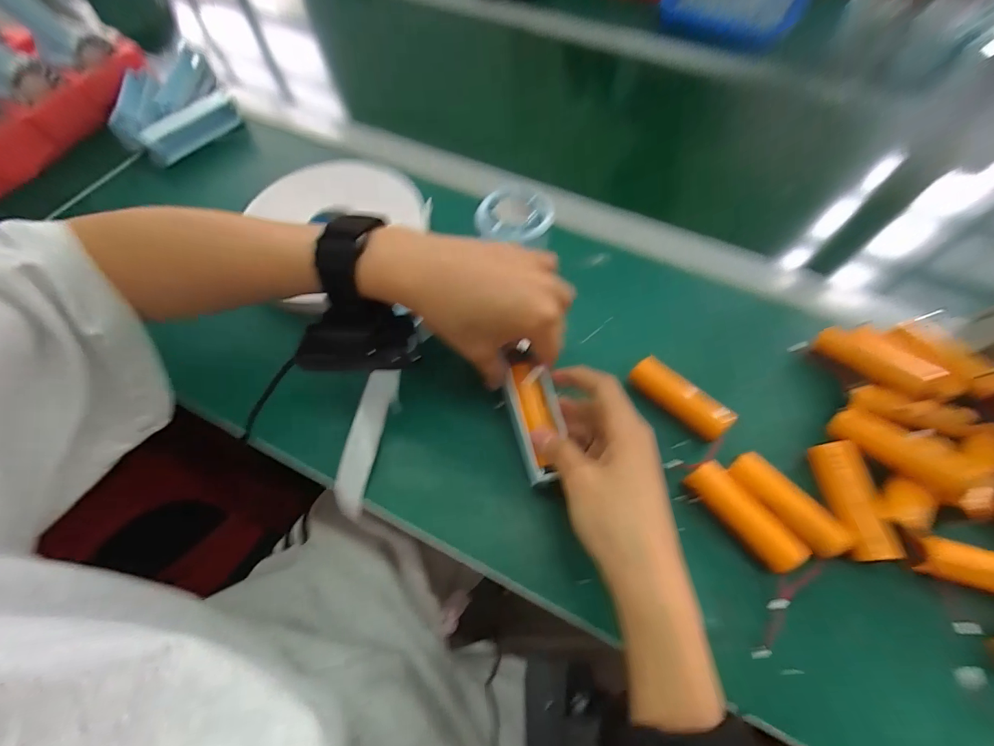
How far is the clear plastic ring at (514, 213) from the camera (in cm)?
32.8
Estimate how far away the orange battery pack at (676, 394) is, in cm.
29.7
